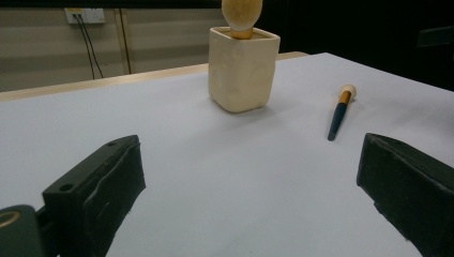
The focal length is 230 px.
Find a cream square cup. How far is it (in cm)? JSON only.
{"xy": [241, 59], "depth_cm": 30.0}
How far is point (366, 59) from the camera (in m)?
1.005
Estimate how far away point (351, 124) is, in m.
0.351
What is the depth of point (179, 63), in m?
1.659
